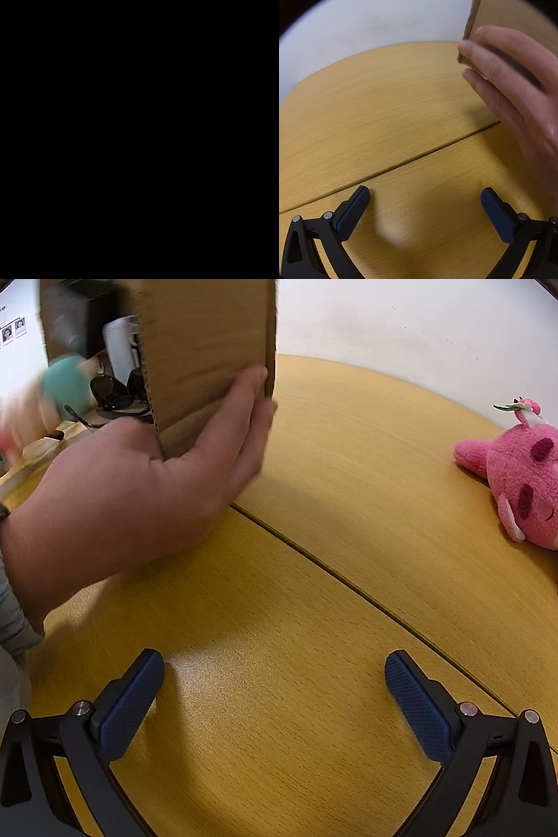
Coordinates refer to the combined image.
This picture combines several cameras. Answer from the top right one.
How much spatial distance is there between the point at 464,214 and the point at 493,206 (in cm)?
2.8

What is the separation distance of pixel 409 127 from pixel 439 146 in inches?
1.73

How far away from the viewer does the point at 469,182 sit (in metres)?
0.110

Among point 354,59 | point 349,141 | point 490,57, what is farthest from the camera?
point 354,59

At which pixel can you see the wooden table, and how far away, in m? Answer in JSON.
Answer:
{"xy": [372, 103], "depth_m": 0.195}

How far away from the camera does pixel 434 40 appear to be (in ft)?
2.336

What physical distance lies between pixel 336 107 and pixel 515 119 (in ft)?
0.837

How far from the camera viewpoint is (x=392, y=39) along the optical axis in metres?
0.613

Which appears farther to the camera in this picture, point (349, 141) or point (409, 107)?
point (409, 107)

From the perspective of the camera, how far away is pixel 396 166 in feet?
0.409

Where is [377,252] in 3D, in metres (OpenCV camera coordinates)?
(-0.035, 0.089, 0.072)

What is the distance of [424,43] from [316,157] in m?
0.794

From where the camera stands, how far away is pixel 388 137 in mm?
147

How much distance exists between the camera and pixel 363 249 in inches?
2.87

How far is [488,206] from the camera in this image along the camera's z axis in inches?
3.20

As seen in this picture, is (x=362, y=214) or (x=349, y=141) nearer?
(x=362, y=214)

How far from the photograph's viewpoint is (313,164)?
0.417 feet

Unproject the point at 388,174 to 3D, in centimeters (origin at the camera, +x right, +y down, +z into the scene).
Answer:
(-2.8, 3.2, 12.0)
